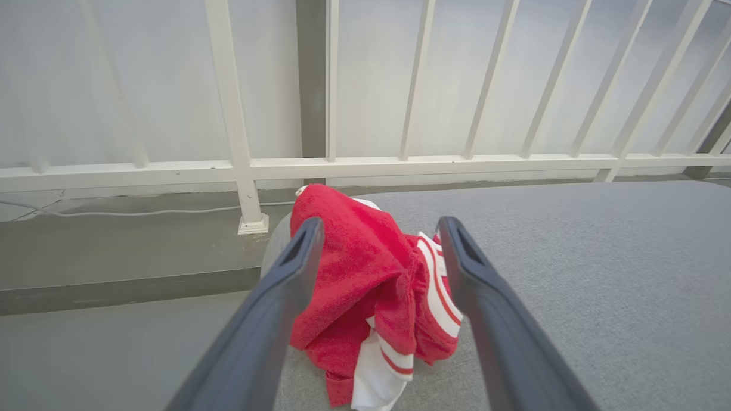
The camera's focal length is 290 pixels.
farther target (the spot at (274, 201), the spot at (445, 335)): the spot at (274, 201)
camera range to the spot at (619, 290): 11.5 inches
distance from camera to the spot at (346, 294): 8.0 inches
depth order the spot at (254, 272) vs the spot at (331, 301) - farther: the spot at (254, 272)
estimated depth of the spot at (454, 73): 36.9 inches
